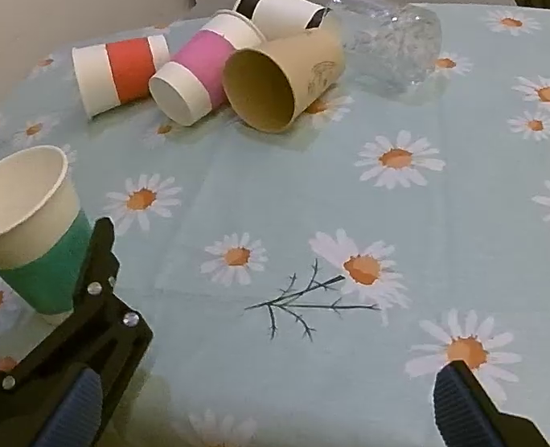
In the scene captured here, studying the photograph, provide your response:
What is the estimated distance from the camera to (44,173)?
0.818 ft

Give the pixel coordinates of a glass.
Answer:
(391, 43)

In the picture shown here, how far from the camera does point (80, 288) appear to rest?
9.03 inches

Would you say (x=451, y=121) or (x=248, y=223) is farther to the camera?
(x=451, y=121)

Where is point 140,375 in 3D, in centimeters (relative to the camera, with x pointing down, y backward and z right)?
(7.9, -24.4, -7.1)

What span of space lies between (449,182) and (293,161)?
0.111 m

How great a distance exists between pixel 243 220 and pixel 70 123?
269 mm

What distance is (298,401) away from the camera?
21.7 cm

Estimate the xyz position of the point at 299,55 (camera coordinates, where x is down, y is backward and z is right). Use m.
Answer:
(-0.124, -0.351, 0.018)

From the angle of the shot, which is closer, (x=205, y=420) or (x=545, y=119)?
(x=205, y=420)

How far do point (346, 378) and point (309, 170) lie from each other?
159 mm

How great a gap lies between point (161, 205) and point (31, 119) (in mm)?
278

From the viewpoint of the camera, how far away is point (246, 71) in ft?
1.225

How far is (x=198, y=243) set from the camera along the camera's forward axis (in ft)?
1.008

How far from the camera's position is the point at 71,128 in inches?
18.25

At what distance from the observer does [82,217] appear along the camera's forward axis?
10.16 inches

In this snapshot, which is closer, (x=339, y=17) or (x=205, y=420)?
(x=205, y=420)

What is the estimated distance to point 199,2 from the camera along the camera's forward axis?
65.84 inches
